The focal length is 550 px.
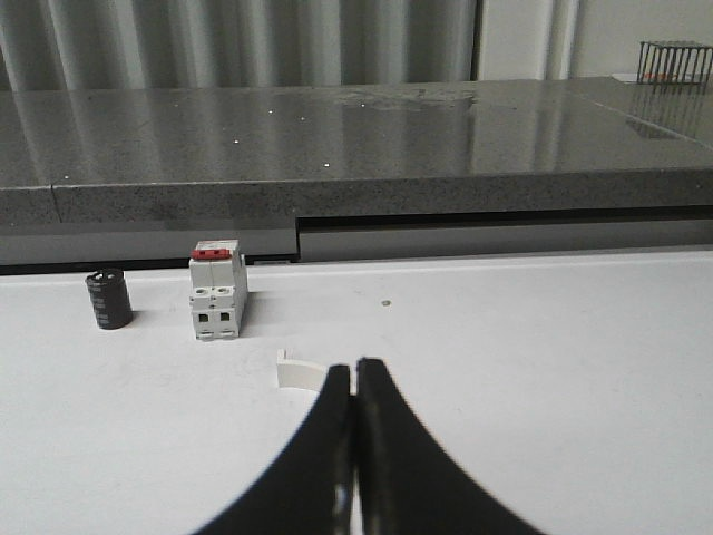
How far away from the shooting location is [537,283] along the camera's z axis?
54.6 cm

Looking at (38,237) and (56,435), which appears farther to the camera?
(38,237)

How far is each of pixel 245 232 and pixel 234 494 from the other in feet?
0.972

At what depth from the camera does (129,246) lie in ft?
1.885

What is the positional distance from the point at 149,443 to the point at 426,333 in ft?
0.754

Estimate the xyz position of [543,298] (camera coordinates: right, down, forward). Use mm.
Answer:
(179, 41, 519)

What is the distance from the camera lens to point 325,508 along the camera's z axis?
2.57 inches

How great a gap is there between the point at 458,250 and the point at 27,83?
910 mm

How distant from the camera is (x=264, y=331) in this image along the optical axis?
0.476 metres

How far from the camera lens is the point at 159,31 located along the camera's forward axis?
3.369ft

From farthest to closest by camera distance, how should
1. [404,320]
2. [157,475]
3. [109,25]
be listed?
1. [109,25]
2. [404,320]
3. [157,475]

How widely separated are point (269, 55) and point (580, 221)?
68.6cm

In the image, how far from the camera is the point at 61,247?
1.885 ft

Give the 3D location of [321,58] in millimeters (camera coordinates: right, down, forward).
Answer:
(-61, -375, 1052)

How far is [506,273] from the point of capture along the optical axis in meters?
0.566

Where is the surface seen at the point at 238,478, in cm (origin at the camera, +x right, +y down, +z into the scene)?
(-6.9, 13.6, 33.5)

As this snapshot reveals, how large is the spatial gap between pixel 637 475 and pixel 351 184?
13.33 inches

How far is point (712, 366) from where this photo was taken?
1.395 feet

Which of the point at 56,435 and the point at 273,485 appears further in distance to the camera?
the point at 56,435

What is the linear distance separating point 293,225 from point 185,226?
0.110 metres

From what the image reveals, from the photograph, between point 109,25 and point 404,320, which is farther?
point 109,25

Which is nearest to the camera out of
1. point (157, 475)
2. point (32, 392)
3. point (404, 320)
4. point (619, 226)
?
point (157, 475)

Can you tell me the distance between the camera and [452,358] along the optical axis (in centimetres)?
43.8
